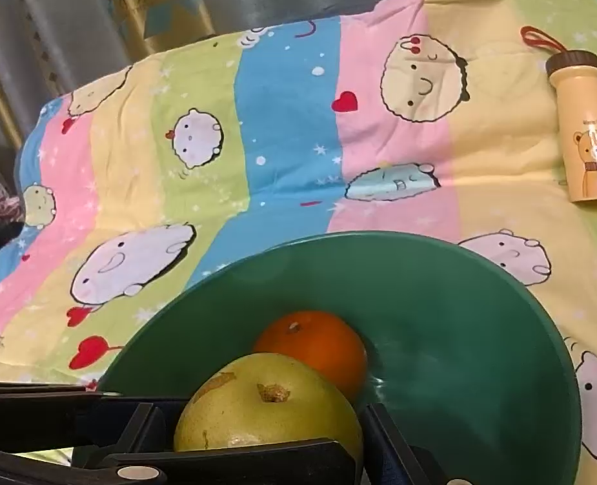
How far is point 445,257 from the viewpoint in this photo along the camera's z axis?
0.181 m

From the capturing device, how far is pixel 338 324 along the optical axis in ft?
0.665

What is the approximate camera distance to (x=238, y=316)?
0.734 feet

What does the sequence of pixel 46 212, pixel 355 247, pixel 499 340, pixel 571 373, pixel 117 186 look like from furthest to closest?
pixel 46 212, pixel 117 186, pixel 355 247, pixel 499 340, pixel 571 373

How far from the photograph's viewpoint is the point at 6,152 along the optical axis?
3.388ft

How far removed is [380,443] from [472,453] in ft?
0.350

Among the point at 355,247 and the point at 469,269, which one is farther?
the point at 355,247

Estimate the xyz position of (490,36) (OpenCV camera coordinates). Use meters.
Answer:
(0.203, -0.222, 0.344)

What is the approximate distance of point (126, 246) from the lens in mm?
456

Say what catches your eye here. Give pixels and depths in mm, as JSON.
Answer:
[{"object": "bowl", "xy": [488, 304], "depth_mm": 163}]

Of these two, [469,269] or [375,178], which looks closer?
[469,269]

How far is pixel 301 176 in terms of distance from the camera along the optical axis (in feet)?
1.495

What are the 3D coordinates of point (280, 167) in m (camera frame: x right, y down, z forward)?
(-0.020, -0.088, 0.461)

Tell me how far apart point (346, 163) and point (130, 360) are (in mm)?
318

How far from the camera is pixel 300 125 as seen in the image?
1.415ft

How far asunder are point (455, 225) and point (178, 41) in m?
0.786

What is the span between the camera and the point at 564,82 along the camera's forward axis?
28.9 centimetres

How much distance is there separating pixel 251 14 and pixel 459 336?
31.11 inches
